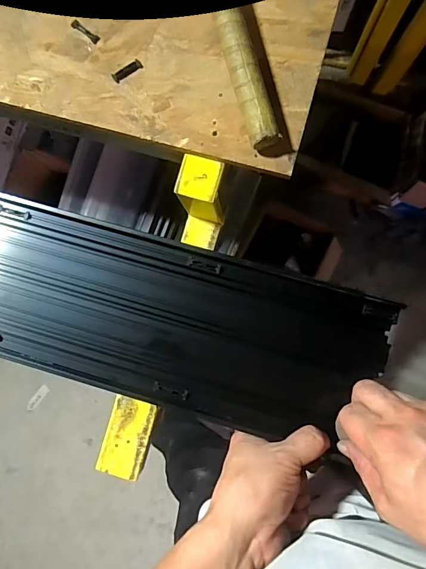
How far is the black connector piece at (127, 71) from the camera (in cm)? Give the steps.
Endpoints: (113, 80), (141, 62)
Physical size ≈ 3.4 cm
Apparent size = √((141 - 113)² + (80 - 62)²) = 33 px
Focal length ≈ 390 px
Depth = focal length × physical size / apparent size = 390 × 3.4 / 33 = 40.2 cm
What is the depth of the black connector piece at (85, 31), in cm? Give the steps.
Endpoints: (71, 21), (98, 42)
Physical size ≈ 3.5 cm
Apparent size = √((98 - 71)² + (42 - 21)²) = 34 px
Depth = focal length × physical size / apparent size = 390 × 3.5 / 34 = 40.1 cm
